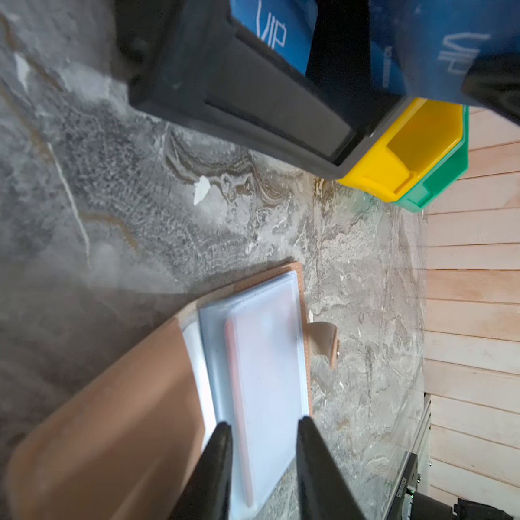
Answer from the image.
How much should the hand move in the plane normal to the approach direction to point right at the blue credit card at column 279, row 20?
Right 0.009 meters, then up 0.121 meters
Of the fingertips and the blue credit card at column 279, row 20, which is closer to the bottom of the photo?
The fingertips
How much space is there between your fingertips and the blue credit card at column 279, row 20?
About 0.157 meters
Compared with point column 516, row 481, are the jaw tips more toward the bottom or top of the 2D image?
Top
